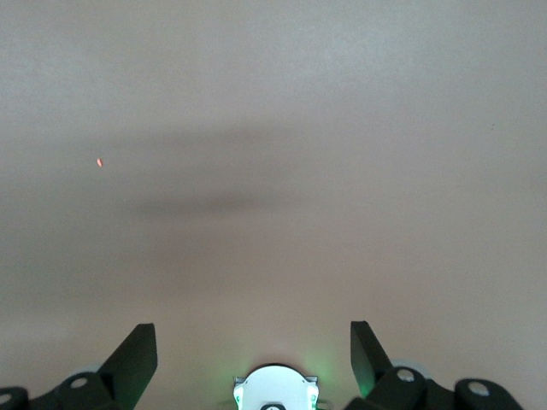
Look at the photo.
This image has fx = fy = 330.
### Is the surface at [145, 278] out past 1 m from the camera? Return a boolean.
False

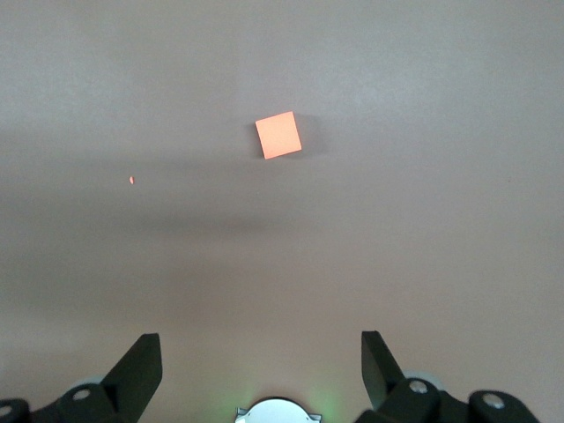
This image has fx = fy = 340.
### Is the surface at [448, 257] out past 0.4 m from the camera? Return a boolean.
True

